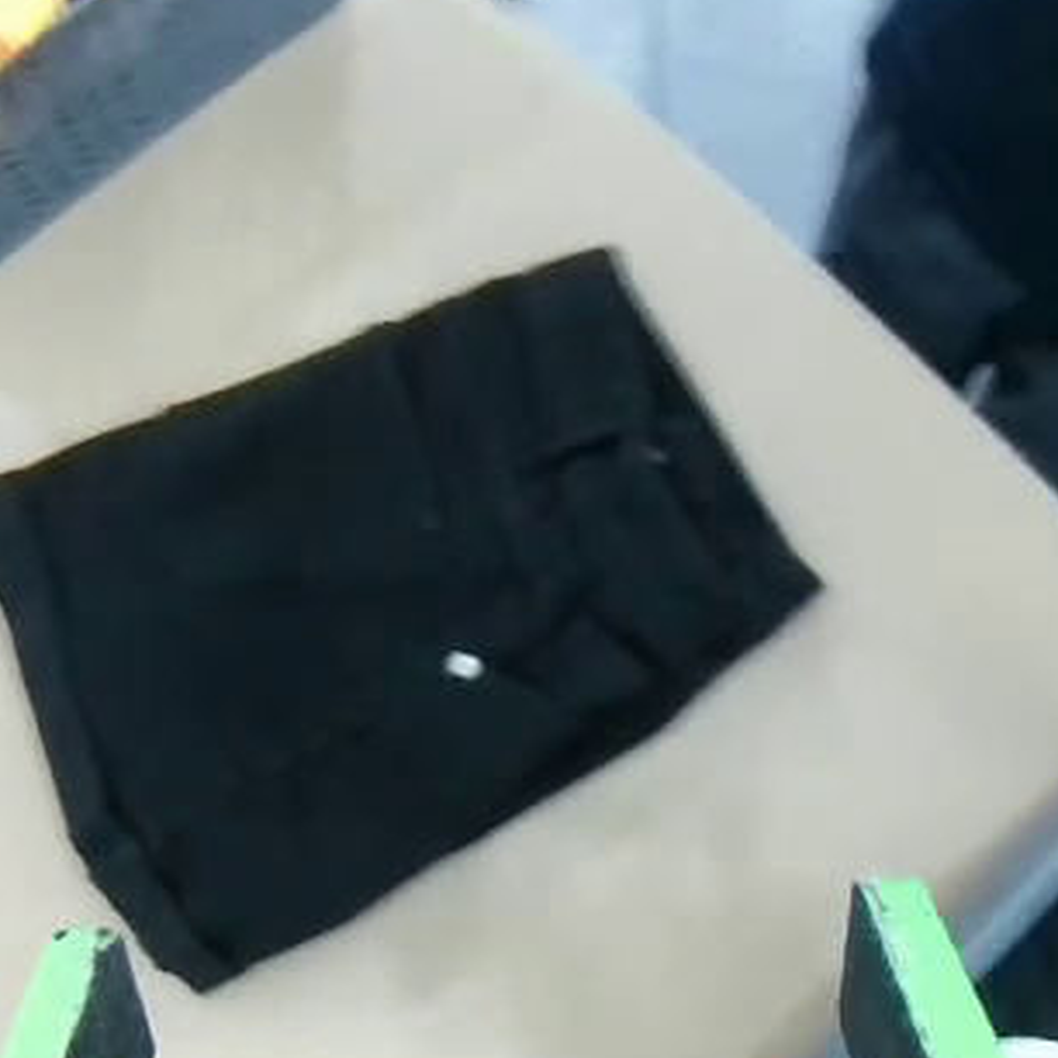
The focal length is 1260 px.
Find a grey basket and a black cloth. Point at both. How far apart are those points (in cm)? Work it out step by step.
Grey basket: at (15, 150), depth ≈ 54.7 cm
Black cloth: at (337, 610), depth ≈ 51.8 cm
Difference across the image ≈ 28.2 cm
Depth difference = 54.7 - 51.8 = 2.9 cm
Distance = sqrt(difference across the image^2 + depth difference^2) = sqrt(28.2^2 + 2.9^2) = 28.3 cm
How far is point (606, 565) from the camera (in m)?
0.504
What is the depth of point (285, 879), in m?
0.488
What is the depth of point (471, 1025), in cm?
50.7
